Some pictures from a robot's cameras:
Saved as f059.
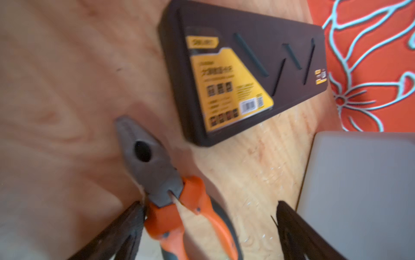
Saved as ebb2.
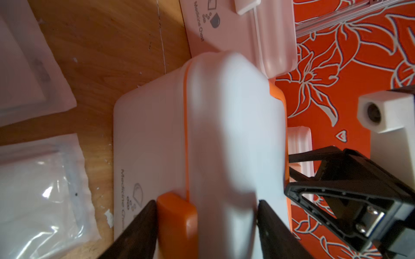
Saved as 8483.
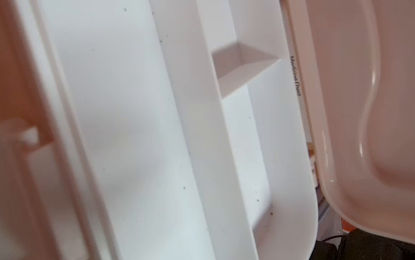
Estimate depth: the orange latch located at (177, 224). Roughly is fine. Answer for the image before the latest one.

About 0.08m.

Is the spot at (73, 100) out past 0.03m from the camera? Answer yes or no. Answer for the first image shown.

Yes.

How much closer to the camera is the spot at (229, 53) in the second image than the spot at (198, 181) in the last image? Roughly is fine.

0.06m.

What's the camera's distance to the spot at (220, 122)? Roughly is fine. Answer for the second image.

About 0.08m.

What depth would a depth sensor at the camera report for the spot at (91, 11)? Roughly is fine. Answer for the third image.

About 0.12m.

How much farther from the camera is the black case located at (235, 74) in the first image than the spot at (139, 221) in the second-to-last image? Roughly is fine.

0.04m.

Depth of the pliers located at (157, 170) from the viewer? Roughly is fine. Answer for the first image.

About 0.09m.

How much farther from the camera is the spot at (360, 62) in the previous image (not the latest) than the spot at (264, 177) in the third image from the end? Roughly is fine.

0.36m.

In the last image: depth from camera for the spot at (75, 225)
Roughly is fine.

About 0.08m.

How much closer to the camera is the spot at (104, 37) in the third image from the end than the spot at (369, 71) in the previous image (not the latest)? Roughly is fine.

0.44m.

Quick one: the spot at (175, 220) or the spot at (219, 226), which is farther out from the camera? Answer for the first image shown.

The spot at (219, 226).

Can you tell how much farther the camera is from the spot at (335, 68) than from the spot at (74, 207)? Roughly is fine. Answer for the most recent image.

About 0.13m.

